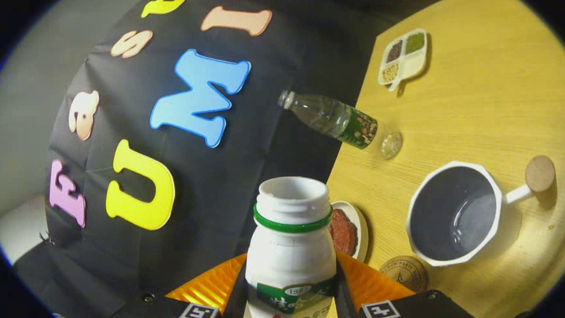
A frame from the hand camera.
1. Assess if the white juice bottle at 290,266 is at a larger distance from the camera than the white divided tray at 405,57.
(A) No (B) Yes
(A)
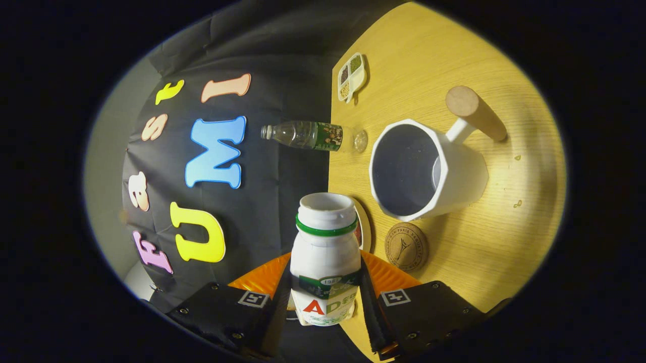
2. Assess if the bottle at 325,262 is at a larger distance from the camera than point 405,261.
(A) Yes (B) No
(B)
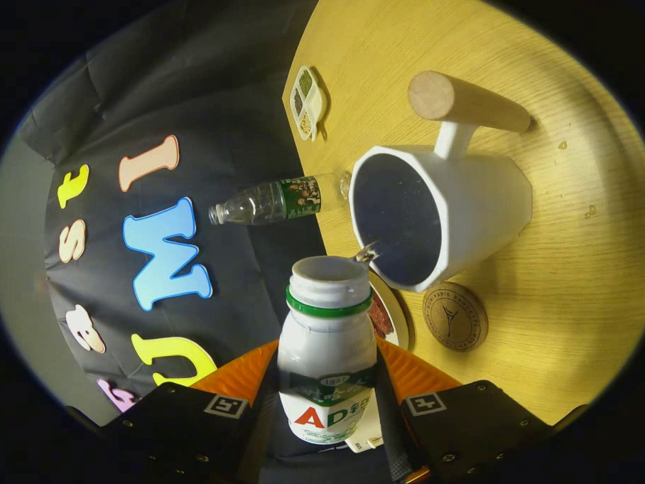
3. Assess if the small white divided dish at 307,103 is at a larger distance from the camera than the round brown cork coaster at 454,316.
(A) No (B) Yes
(B)
